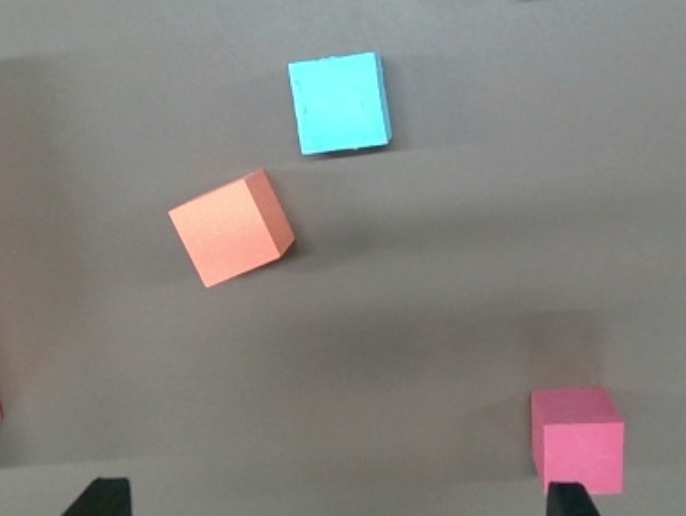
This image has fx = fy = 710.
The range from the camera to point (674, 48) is 0.485 m.
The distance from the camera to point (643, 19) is 0.482 m.
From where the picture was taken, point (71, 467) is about 0.623 m away.
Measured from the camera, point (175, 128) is 0.536 m away.
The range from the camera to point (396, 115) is 0.517 m.
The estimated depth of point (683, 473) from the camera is 0.571 m.
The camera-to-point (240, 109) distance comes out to 0.528 m.
